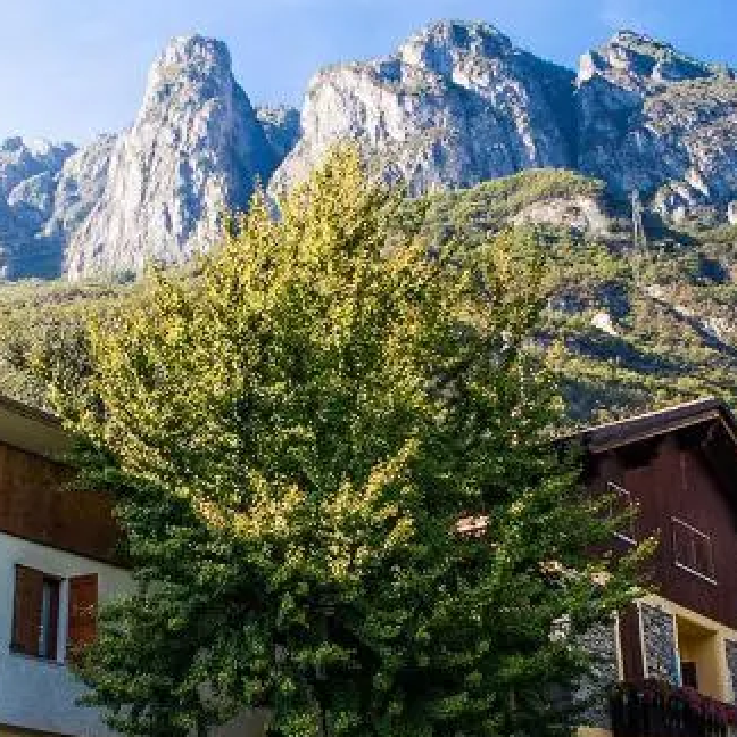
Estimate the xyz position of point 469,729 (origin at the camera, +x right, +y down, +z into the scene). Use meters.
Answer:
(1.37, 4.89, 18.35)

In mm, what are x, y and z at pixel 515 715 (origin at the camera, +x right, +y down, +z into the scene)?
(2059, 4866, 19023)

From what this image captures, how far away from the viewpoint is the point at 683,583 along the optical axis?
29.6 m

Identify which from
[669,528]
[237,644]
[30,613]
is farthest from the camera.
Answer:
[669,528]

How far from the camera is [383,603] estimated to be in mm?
18082

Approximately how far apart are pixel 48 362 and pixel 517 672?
29.6ft

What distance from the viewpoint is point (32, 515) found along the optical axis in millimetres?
22896

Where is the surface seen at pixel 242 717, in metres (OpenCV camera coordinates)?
(-2.32, 6.42, 24.74)

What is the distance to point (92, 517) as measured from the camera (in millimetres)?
24050

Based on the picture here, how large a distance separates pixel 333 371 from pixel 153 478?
120 inches

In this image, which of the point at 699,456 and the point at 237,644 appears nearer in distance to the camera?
the point at 237,644

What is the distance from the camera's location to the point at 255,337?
791 inches

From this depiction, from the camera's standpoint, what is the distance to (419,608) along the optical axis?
713 inches

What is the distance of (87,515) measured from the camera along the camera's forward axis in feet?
78.7

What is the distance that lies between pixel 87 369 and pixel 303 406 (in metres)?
11.0

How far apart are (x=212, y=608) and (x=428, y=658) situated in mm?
3266

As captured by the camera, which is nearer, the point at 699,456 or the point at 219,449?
the point at 219,449

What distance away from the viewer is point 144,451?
784 inches

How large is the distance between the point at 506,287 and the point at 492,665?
21.7 ft

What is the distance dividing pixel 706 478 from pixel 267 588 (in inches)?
683

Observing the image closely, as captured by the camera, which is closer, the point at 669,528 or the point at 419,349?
the point at 419,349

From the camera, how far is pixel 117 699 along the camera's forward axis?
753 inches

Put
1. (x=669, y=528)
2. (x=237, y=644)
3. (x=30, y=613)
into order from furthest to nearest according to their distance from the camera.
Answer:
(x=669, y=528) > (x=30, y=613) > (x=237, y=644)
